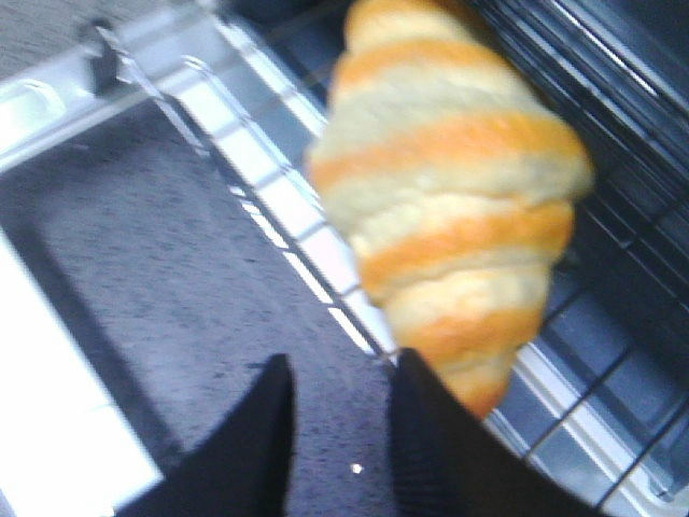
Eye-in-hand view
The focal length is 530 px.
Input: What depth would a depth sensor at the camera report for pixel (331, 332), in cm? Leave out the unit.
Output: 23.7
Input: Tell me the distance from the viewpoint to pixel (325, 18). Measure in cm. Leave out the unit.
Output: 25.7
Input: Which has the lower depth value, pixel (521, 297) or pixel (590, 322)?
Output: pixel (521, 297)
